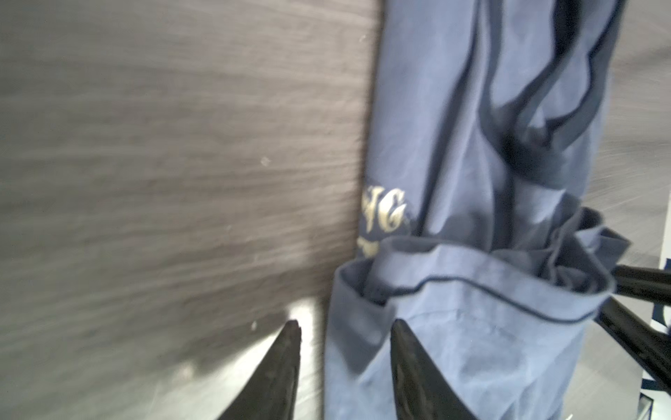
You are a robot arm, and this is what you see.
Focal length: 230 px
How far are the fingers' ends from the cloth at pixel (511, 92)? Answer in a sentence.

From the end effector fingertips to the cloth at pixel (511, 92) it is 0.142 metres.

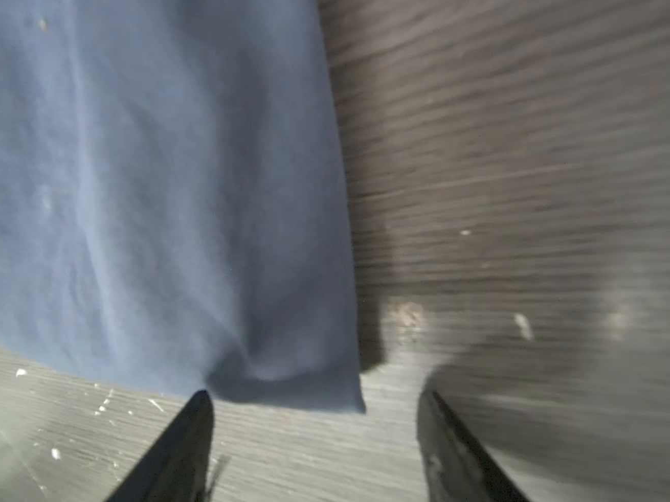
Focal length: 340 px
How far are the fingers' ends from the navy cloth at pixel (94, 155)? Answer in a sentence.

From the end effector fingertips to the navy cloth at pixel (94, 155) it is 0.080 metres.

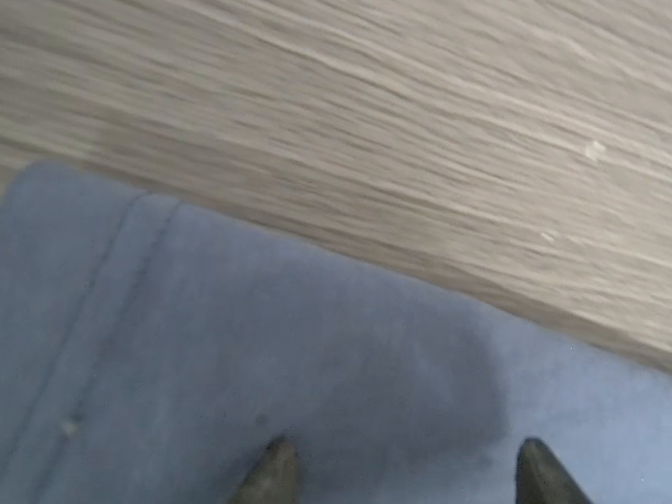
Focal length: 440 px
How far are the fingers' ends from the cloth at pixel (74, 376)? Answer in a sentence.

From the end effector fingertips to the cloth at pixel (74, 376) it is 0.066 metres.

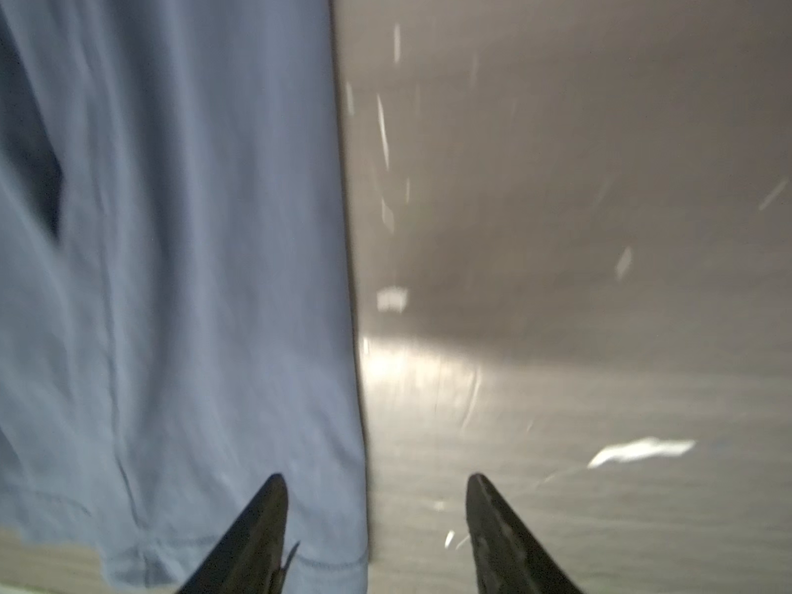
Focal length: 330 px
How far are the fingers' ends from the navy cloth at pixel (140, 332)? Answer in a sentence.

From the end effector fingertips to the navy cloth at pixel (140, 332) it is 0.122 metres.

